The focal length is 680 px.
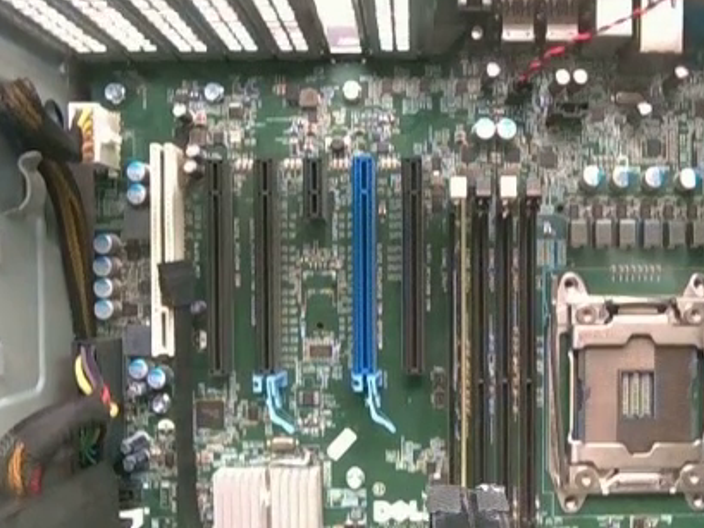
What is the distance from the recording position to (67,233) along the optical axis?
29.1cm

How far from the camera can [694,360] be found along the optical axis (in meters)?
0.279

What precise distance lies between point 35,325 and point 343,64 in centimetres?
16.4

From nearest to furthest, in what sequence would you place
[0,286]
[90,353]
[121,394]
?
[0,286] < [90,353] < [121,394]

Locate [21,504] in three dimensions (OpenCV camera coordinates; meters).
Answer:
(-0.103, 0.076, 0.219)

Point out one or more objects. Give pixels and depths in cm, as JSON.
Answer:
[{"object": "heatsink", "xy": [265, 515], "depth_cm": 28.7}]

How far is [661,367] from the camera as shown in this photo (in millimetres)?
280

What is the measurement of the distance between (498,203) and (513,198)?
1.3cm

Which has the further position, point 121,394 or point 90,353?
point 121,394

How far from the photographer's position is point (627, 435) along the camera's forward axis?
0.280 meters

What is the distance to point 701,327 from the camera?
0.277 m

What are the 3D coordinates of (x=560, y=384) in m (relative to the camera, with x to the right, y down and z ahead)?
(0.090, 0.052, 0.285)

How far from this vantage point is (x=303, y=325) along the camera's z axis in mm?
298

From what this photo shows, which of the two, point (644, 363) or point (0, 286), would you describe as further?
point (644, 363)

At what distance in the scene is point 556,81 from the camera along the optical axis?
279mm

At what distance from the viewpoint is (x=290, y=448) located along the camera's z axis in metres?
0.294

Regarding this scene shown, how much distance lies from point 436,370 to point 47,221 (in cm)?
17.1

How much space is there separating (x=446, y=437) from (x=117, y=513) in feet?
0.450
